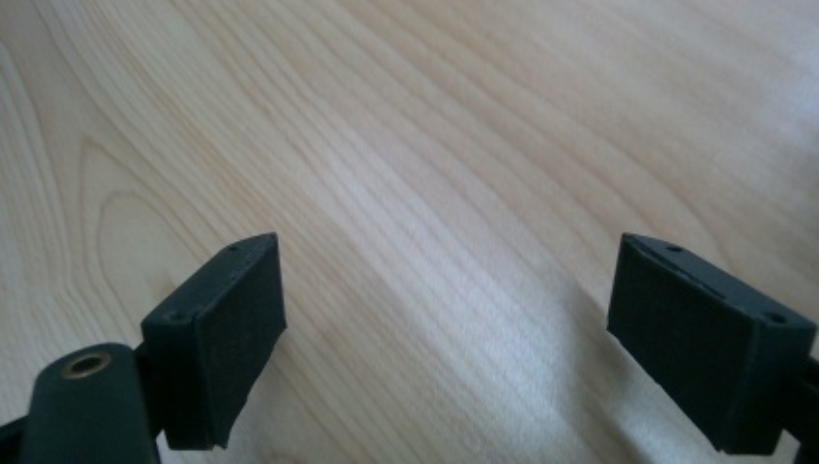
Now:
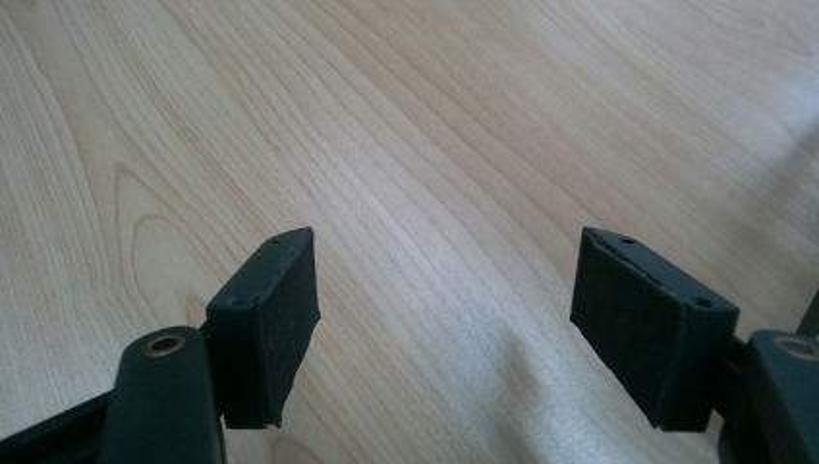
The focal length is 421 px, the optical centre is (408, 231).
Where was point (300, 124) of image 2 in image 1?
[292, 83]
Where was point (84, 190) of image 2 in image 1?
[44, 167]
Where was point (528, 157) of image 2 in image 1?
[563, 106]
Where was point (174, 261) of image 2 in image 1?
[147, 244]
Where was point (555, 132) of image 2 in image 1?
[594, 77]
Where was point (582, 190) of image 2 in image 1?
[632, 141]
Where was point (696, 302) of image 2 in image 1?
on the gripper
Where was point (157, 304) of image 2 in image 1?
[126, 294]
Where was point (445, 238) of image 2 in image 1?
[469, 204]
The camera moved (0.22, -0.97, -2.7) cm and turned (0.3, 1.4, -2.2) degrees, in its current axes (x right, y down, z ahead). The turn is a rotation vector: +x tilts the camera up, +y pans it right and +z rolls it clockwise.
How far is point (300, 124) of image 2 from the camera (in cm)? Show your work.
Match in image 1: (292, 83)
Lens distortion: small
With the camera's turn undone = (292, 83) rotated by (-0.3, -1.4, 2.2) degrees = (287, 80)
Shift in y = 80 - 124 = -44 px
Pixels from centre = 80 - 231 = -151 px
Depth = (focal length * move down - pixels from centre * move ahead) / shift = (421 * (-0.97) - (-151) * (-2.7)) / (-44) = (-408.37 - 407.7) / (-44) = -816.07 / (-44) = 18.5 cm
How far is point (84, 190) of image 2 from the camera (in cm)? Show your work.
Match in image 1: (44, 167)
Lens distortion: small
With the camera's turn undone = (44, 167) rotated by (-0.3, -1.4, 2.2) degrees = (29, 153)
Shift in x = 29 - 84 = -55 px
Pixels from centre = 29 - 408 = -379 px
Depth = (focal length * move right - pixels from centre * move ahead) / shift = (421 * 0.22 - (-379) * (-2.7)) / (-55) = (92.62 - 1023.3) / (-55) = -930.68 / (-55) = 16.9 cm
